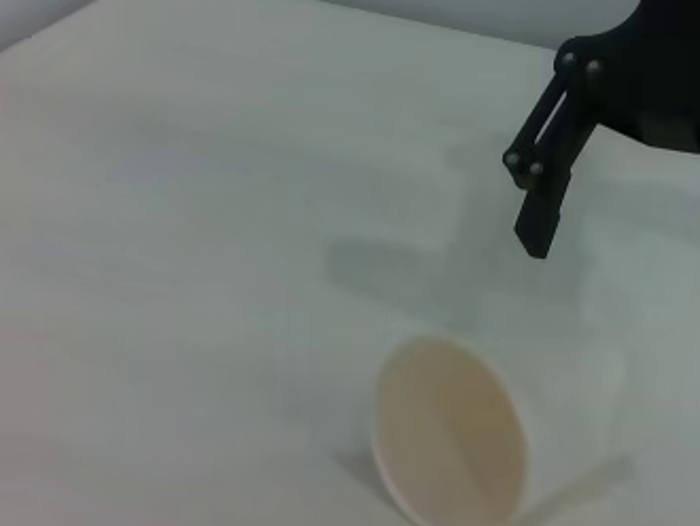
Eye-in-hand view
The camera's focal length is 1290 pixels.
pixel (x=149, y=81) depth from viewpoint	77.2 centimetres
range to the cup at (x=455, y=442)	46.4 centimetres
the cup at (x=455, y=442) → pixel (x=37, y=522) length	14.5 centimetres
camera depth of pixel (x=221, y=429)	47.8 centimetres
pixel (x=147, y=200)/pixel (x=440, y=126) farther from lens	pixel (x=440, y=126)
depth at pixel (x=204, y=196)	64.6 centimetres
